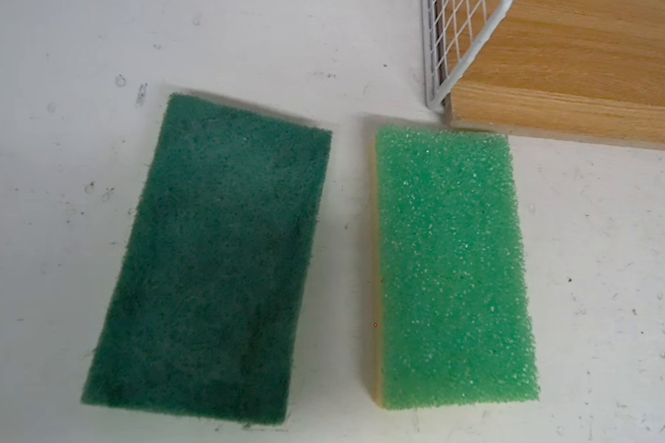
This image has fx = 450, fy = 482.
The distance from the camera to the dark green sponge @ (x=196, y=341) is 162 millimeters.
From the viewpoint of this photo, the shelved green sponge @ (x=456, y=330) is 189 millimeters away.
Measured across, the dark green sponge @ (x=196, y=341) comes to 66 millimeters.
The actual length of the shelved green sponge @ (x=456, y=330) is close to 114 millimeters.
The longest visible dimension of the dark green sponge @ (x=196, y=341) is 112 millimeters.
